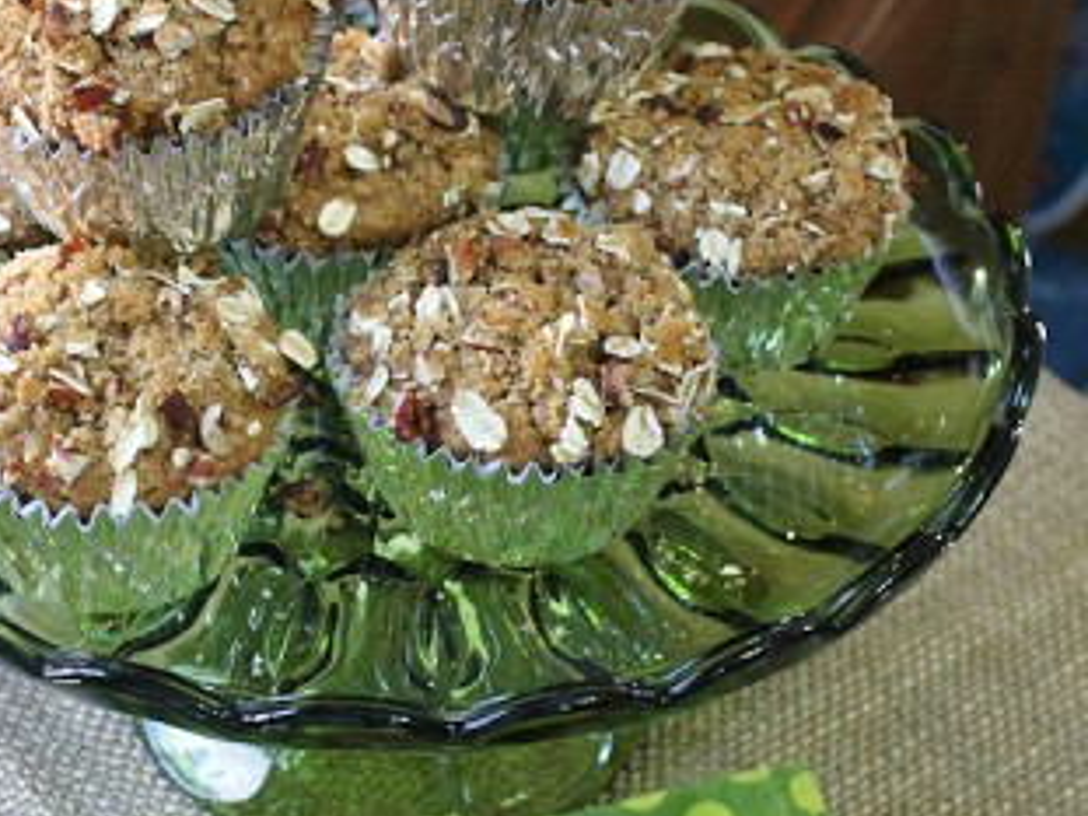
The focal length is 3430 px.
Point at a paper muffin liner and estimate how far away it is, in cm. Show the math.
Position in the image: (155, 169)
Edges: (8, 180), (292, 155)
Apparent size = sqrt((292 - 8)^2 + (180 - 155)^2) = 285 px
Physical size: about 5.5 cm
Depth = focal length * physical size / apparent size = 3430 * 5.5 / 285 = 66.2 cm
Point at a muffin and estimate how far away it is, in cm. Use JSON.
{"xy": [145, 54], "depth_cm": 65.1}
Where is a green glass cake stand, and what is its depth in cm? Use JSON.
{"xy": [407, 628], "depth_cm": 65.5}
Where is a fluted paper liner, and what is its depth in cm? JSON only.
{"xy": [106, 541], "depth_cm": 63.1}
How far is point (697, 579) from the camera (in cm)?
66.4
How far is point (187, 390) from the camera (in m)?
0.632
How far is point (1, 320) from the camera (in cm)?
63.5
